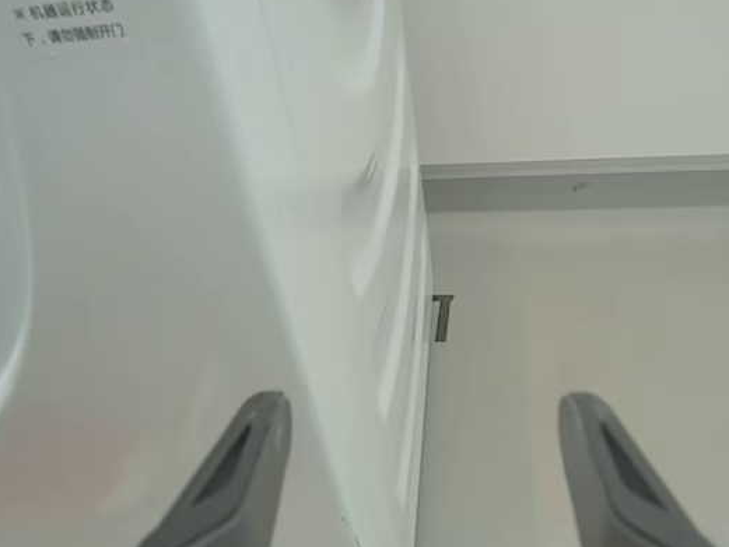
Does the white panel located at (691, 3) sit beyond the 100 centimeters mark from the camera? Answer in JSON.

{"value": false}

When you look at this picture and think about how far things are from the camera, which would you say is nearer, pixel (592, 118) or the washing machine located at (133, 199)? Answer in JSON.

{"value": "washing machine located at (133, 199)"}

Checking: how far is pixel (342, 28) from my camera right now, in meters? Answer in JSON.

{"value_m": 0.381}

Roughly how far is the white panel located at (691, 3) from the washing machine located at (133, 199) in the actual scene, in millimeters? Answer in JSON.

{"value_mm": 648}

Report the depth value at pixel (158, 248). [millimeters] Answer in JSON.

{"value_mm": 235}

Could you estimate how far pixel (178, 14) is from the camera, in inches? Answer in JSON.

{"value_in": 7.7}

